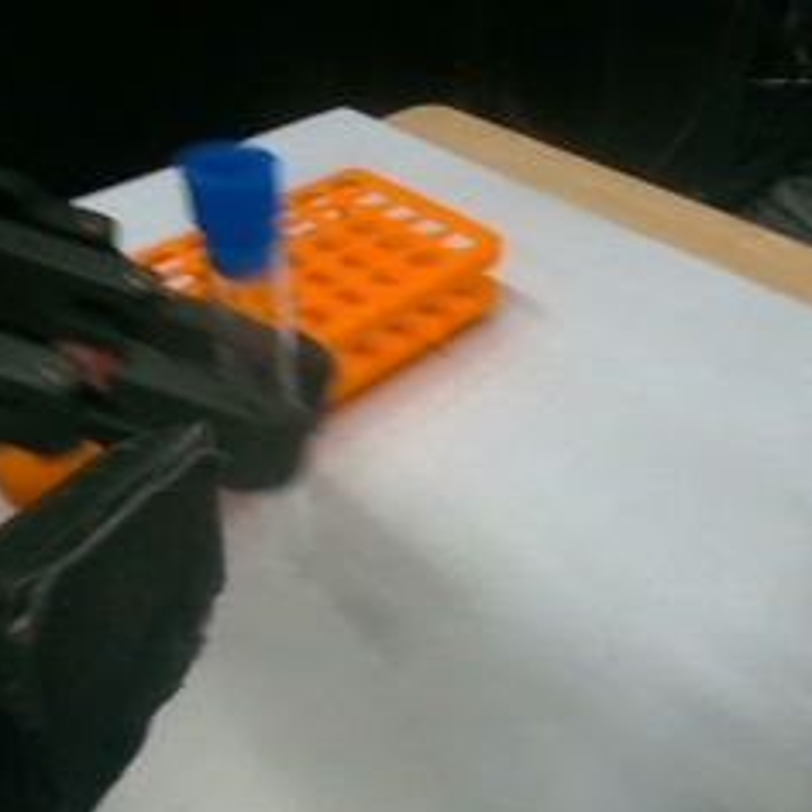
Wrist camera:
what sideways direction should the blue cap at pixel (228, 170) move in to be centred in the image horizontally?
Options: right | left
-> right
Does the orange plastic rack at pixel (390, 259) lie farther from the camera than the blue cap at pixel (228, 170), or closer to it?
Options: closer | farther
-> farther
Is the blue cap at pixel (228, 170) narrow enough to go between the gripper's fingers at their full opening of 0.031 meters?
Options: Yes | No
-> Yes
